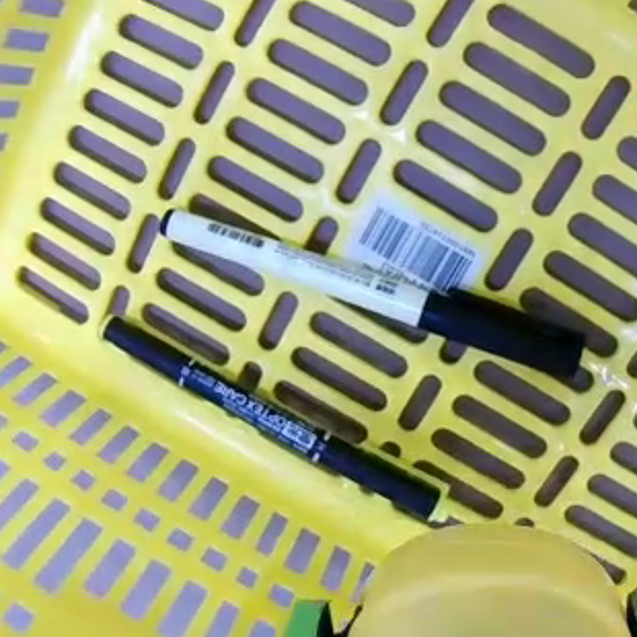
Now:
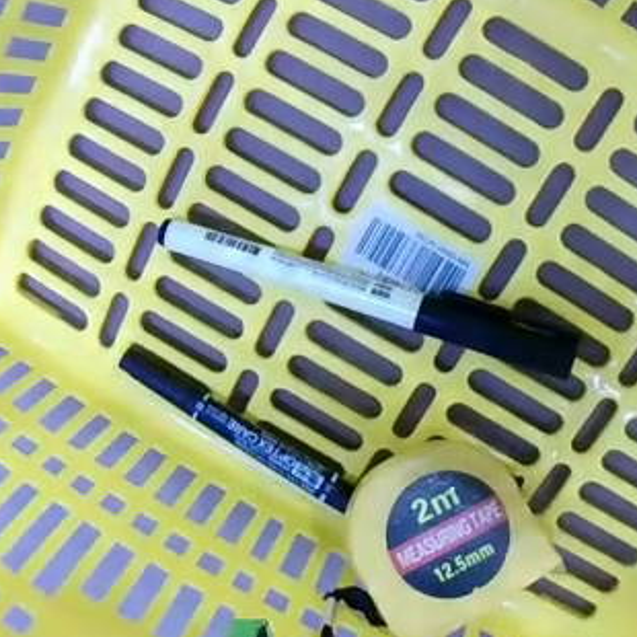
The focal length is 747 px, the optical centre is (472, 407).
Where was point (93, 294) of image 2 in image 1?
[94, 287]
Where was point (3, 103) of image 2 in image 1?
[1, 95]
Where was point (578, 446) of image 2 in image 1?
[586, 438]
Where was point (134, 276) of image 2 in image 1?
[135, 268]
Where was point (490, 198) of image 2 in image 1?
[495, 187]
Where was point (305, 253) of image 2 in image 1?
[308, 246]
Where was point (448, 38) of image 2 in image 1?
[452, 25]
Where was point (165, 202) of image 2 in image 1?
[166, 193]
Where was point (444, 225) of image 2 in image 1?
[449, 214]
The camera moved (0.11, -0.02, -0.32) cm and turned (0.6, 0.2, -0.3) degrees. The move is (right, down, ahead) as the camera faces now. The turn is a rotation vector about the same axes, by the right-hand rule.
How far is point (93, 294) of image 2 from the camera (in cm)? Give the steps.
In image 1: (94, 287)
Lens distortion: too large to triangulate
Depth by eye ≈ 24.0 cm
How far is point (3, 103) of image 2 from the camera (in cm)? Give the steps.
In image 1: (1, 95)
Lens distortion: too large to triangulate
Depth by eye ≈ 19.1 cm
